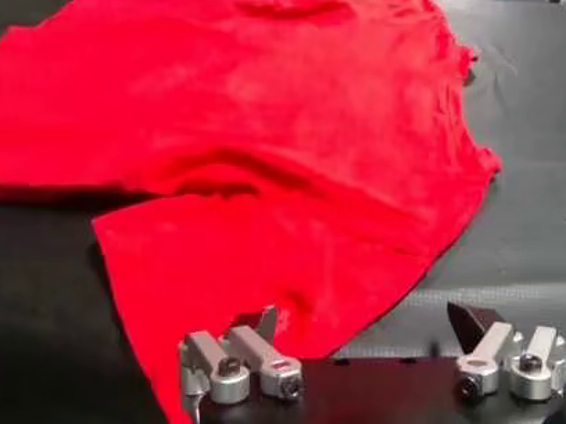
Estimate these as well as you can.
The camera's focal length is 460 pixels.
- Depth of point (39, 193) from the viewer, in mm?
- Roughly 303 mm from the viewpoint.
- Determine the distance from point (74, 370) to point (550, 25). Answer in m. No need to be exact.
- It comes to 0.57 m.
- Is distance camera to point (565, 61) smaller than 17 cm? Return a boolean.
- False
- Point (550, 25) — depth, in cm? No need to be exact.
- Depth: 49 cm.
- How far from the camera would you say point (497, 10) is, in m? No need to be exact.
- Close to 0.53 m.
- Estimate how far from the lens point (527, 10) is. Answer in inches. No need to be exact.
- Approximately 21 in.
